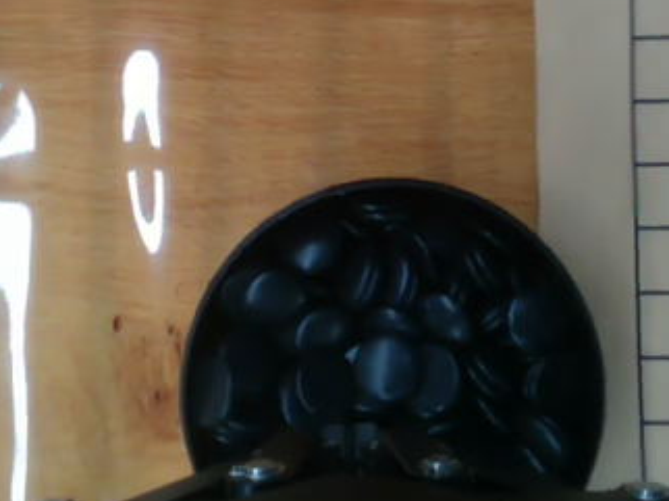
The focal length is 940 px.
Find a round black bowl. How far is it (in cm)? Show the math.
Location: (387, 242)
Edges: (196, 319), (597, 337)
Span in pixels = √((597 − 196)² + (337 − 319)²) = 401 px
Physical span ≈ 12.5 cm
Depth = focal length × physical span ÷ span in pixels = 940 × 12.5 ÷ 401 = 29.3 cm
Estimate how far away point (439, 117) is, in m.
0.34
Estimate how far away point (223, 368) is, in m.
0.29
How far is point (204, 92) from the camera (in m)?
0.34
